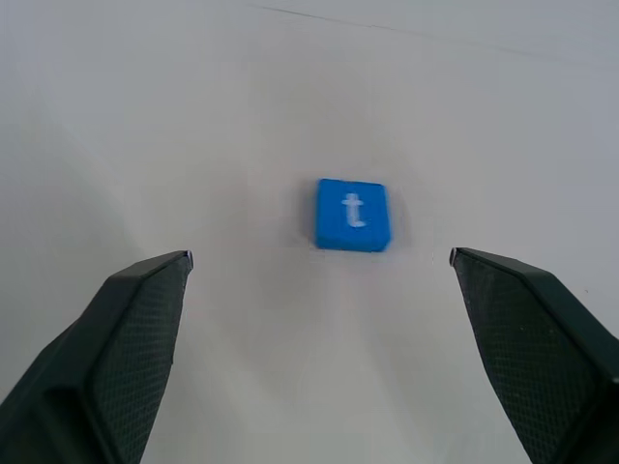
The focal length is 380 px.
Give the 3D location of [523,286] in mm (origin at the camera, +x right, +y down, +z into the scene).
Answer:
(41, 10, 71)

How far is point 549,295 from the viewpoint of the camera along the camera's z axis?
68mm

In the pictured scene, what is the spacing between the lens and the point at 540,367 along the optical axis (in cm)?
6.6

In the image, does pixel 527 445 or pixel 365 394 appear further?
pixel 365 394

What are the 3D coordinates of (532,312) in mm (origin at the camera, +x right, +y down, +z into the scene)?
(41, 15, 68)

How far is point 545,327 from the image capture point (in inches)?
2.57

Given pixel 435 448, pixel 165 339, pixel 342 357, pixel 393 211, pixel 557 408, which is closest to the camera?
pixel 557 408

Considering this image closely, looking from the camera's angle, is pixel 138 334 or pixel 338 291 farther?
pixel 338 291

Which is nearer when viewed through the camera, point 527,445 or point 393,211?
point 527,445

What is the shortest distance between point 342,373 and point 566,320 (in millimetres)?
86

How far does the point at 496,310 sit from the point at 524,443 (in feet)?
0.081

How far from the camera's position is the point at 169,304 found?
0.087 metres

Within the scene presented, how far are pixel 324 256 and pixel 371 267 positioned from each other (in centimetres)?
2.1

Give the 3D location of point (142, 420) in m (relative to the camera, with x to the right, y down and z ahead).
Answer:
(-0.030, 0.035, 0.070)

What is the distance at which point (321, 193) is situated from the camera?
0.568ft

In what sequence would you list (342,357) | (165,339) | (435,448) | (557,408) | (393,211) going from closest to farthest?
(557,408) < (165,339) < (435,448) < (342,357) < (393,211)

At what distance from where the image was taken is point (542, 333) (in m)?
0.066

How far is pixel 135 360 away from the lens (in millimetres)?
68

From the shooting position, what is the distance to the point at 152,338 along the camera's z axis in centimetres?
7.5

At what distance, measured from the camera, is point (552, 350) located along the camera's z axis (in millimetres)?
64

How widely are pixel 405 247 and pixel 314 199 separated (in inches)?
1.87

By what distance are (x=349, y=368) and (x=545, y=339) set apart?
0.082m

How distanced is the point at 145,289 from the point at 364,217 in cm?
10.9
